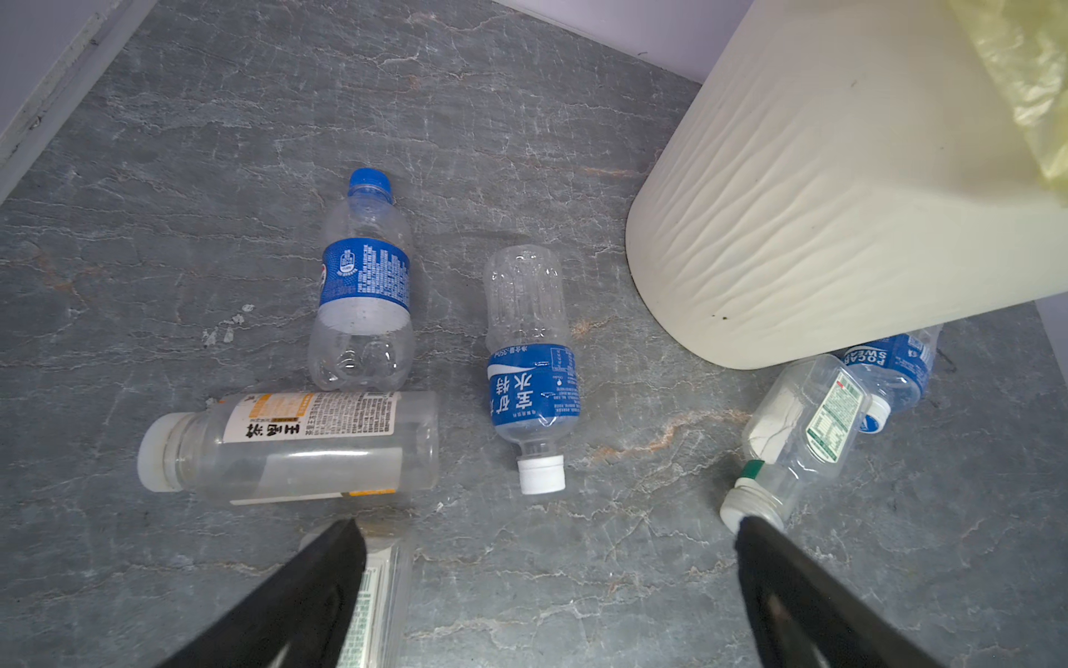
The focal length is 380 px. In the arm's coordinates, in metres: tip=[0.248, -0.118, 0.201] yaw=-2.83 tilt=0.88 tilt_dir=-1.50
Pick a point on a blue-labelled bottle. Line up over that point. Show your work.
Blue-labelled bottle: at (528, 337)
Where the gripper would land: (460, 510)
Gap right in the picture ≈ 0.032 m
Gap up in the picture ≈ 0.103 m
Picture right, in the arm's axes = (cos(yaw), sin(yaw)) = (cos(-2.83), sin(-2.83)) = (-0.952, -0.307)
Picture up, in the arm's axes = (-sin(yaw), cos(yaw)) = (0.307, -0.952)
Move = gap right × picture right + gap up × picture up = 0.032 × (-0.952, -0.307) + 0.103 × (0.307, -0.952) = (0.001, -0.108) m
New position = tip + move = (0.248, -0.118) + (0.001, -0.108) = (0.249, -0.226) m
Length of the move = √(0.001² + (-0.108)²) = 0.108 m
Lined up already (within 0.02 m)? 0.108 ≥ 0.02, so no
